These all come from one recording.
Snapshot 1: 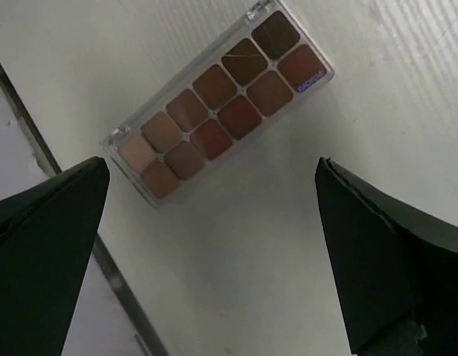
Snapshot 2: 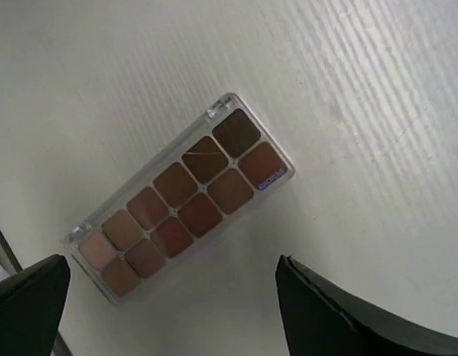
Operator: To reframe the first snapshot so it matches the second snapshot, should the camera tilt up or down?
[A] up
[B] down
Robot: [A]
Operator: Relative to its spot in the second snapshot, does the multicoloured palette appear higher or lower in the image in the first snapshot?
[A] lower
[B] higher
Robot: [B]
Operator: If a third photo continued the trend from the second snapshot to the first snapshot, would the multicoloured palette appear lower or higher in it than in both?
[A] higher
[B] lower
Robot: [A]
